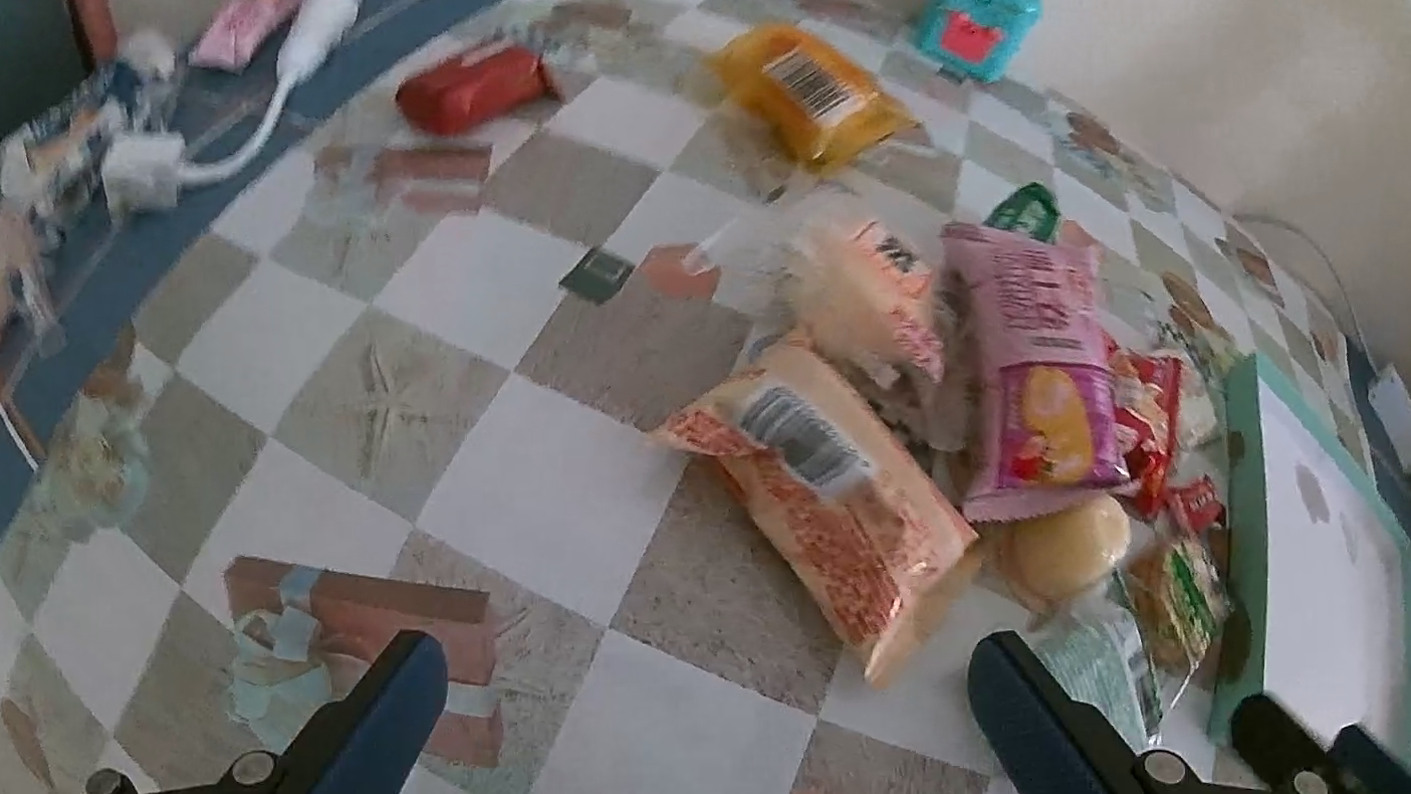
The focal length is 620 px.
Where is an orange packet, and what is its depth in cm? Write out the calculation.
Location: (834, 509)
Edges: (777, 551), (901, 443)
Apparent size = √((901 - 777)² + (551 - 443)²) = 164 px
Actual size ≈ 4.7 cm
Depth = focal length × actual size / apparent size = 620 × 4.7 / 164 = 17.8 cm
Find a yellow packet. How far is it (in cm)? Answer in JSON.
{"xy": [808, 91], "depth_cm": 24.0}
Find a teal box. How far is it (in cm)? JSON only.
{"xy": [984, 8], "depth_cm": 31.2}
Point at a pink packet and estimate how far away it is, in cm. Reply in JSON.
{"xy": [1039, 373], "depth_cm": 17.4}
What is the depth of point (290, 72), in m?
0.239
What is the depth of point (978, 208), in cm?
28.6
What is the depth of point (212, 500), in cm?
15.9
